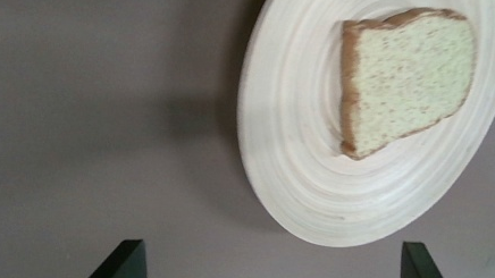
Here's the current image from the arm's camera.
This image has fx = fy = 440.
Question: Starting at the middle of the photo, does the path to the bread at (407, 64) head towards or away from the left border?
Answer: away from

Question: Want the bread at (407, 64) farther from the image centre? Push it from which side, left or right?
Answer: left

